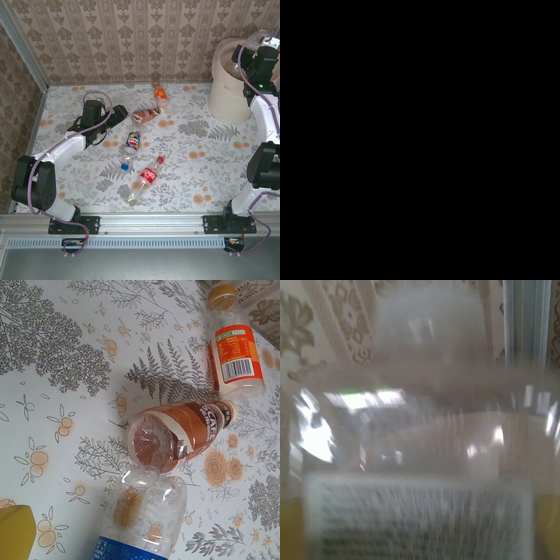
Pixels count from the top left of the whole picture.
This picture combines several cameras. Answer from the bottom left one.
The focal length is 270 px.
I'd like to know how much farther point <103, 287> is than point <87, 447> from where the camera is. Measure in inches. Write numbers in words. Answer: two inches
Quick one: depth of the brown-label bottle located at <179, 440>? Measure in inches. Write numbers in words. Answer: nine inches
Which is nearer to us in this shot, point <121, 287> or point <7, 361>? Answer: point <7, 361>
Give me the depth of point <70, 550>. Measure in inches. Write numbers in words. Answer: eight inches
What depth would a depth sensor at the camera report for point <234, 456>? Measure in inches. Write numbers in words. Answer: fourteen inches
